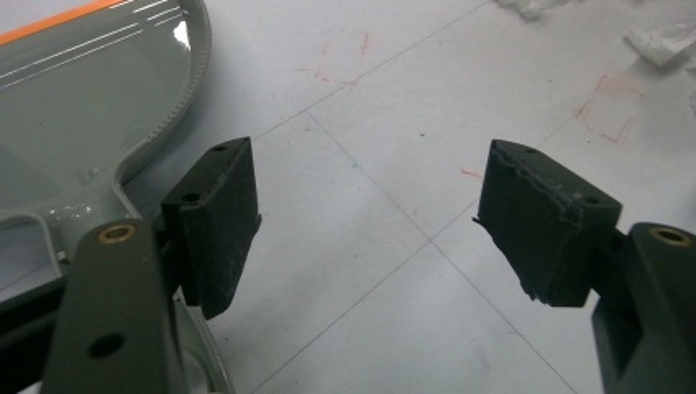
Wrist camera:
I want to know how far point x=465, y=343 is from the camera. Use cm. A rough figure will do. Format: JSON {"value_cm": 14}
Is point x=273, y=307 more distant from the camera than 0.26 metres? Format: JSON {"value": false}
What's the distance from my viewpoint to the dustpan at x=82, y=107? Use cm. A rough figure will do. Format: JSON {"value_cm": 18}
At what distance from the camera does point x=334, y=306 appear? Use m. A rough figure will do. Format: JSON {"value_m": 0.15}
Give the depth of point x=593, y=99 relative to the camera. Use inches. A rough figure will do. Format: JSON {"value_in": 8}
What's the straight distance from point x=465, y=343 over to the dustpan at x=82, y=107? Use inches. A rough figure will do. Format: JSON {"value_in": 9}
